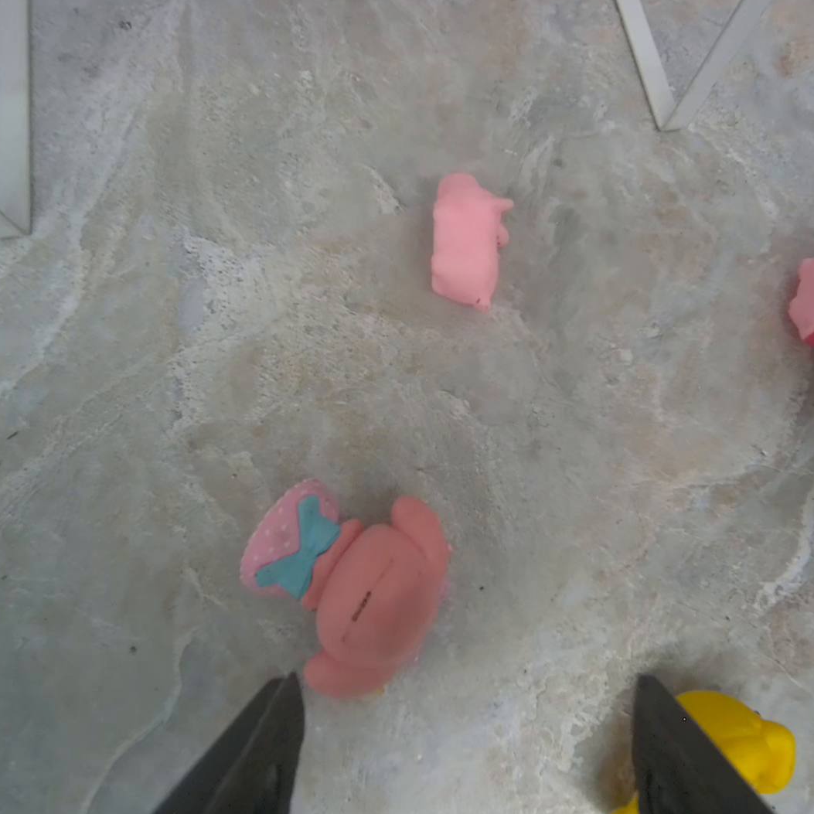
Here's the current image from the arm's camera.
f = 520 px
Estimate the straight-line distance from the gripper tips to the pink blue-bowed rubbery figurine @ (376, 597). 2.3 in.
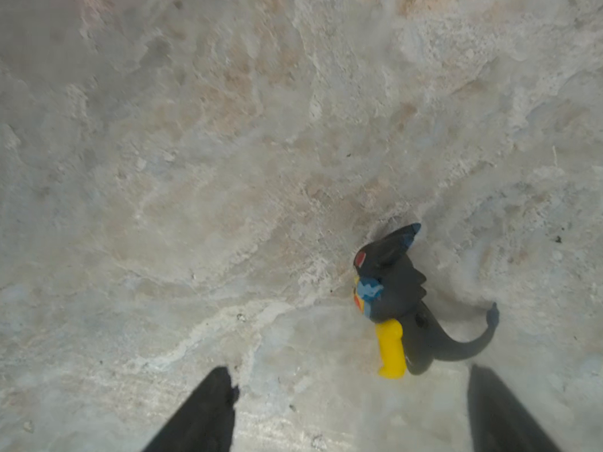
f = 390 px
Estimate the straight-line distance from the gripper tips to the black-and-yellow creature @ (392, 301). 3.3 in.
